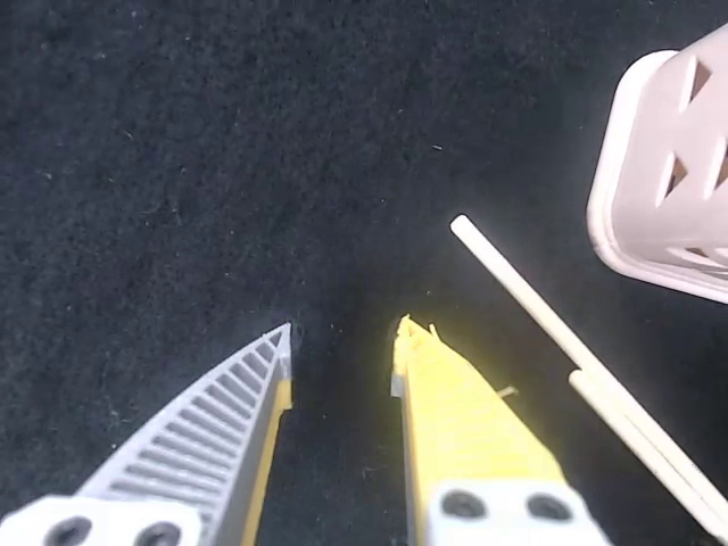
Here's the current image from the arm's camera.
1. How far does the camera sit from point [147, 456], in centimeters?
9.0
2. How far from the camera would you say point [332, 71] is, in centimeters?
15.0
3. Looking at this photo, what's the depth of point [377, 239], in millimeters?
152
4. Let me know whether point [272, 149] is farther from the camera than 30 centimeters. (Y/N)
N
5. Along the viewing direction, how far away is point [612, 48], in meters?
0.163
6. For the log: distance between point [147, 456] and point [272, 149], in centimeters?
8.9
